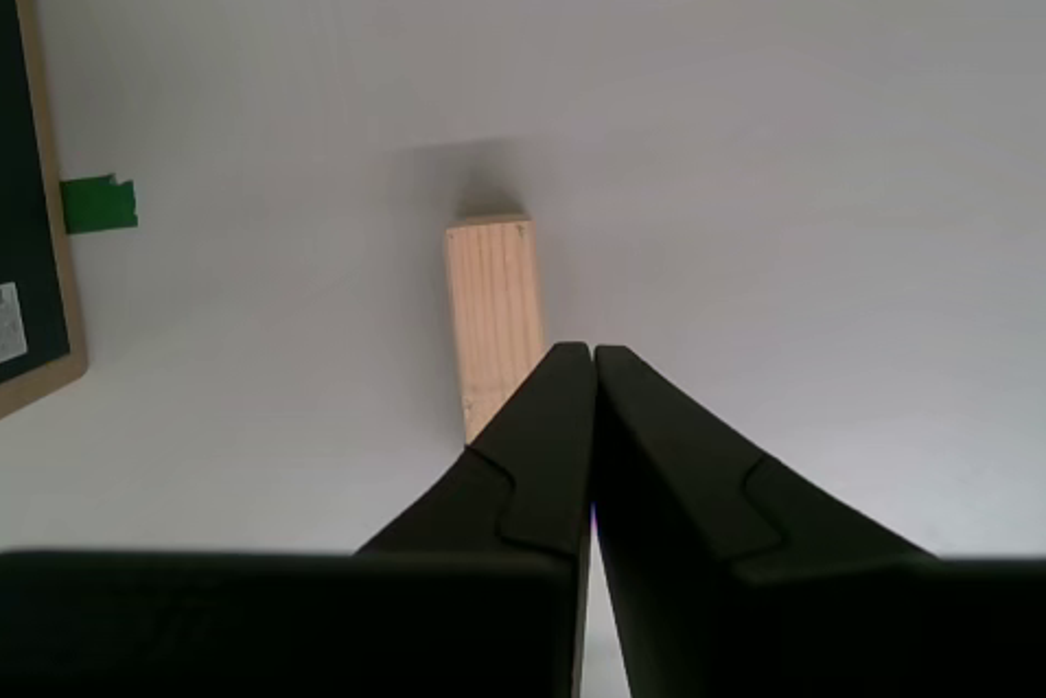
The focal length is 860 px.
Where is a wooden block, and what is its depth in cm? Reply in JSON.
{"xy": [493, 276], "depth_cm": 34.7}
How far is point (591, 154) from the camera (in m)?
0.405
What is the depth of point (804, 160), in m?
0.407
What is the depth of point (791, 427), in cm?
41.9
